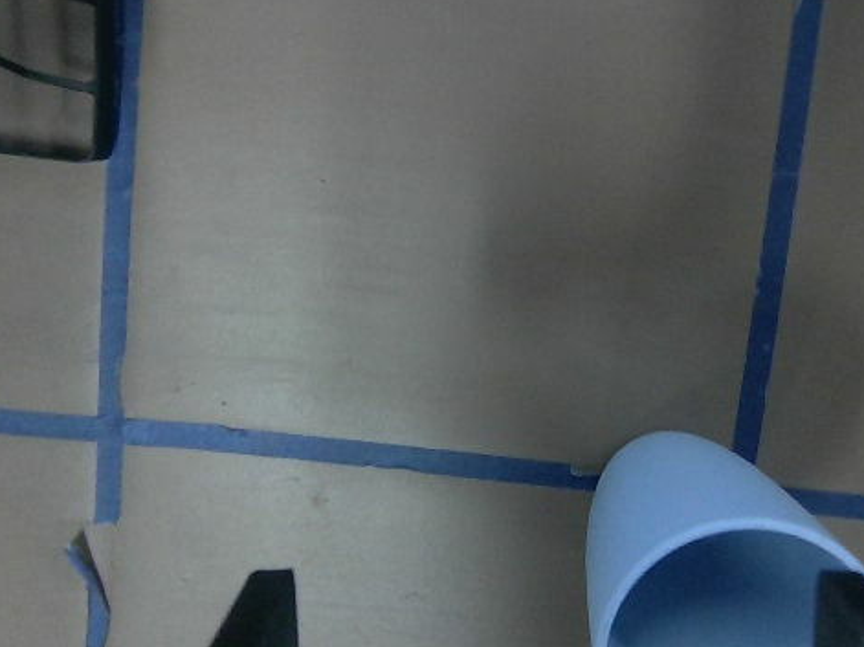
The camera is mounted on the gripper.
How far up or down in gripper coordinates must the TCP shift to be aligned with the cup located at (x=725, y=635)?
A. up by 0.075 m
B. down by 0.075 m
B.
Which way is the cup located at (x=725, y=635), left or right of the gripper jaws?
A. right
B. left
A.
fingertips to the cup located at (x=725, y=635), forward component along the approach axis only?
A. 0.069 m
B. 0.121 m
B.
